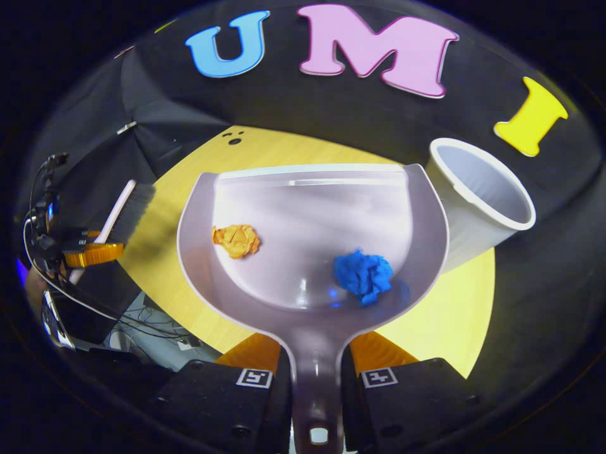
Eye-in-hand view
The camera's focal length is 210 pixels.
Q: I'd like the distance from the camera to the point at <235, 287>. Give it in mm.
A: 135
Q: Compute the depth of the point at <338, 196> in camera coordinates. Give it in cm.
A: 15.6
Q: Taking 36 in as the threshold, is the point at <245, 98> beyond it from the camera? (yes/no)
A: no
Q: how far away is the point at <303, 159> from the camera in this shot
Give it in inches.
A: 22.1
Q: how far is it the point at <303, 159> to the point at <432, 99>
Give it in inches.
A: 15.9
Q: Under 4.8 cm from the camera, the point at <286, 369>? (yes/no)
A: no
